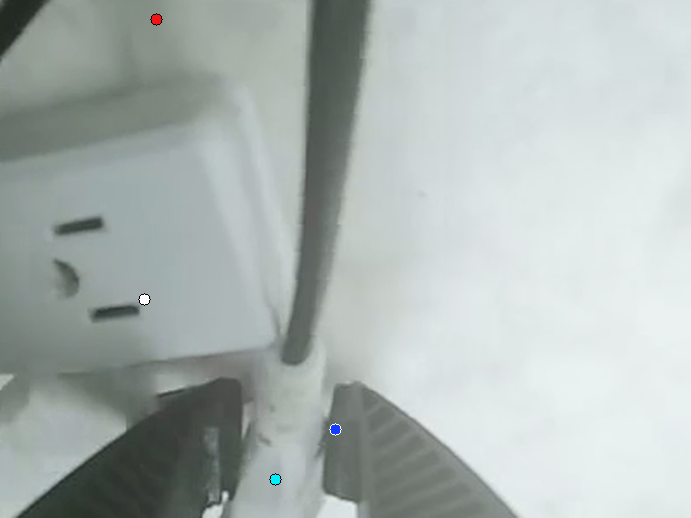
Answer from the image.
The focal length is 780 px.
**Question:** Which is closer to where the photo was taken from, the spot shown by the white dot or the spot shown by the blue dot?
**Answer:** The spot shown by the white dot

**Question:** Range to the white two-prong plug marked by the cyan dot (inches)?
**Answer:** 4.5 in

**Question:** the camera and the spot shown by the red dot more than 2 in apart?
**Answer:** Yes

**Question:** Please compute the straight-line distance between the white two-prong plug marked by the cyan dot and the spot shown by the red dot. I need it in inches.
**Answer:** 2.6 in

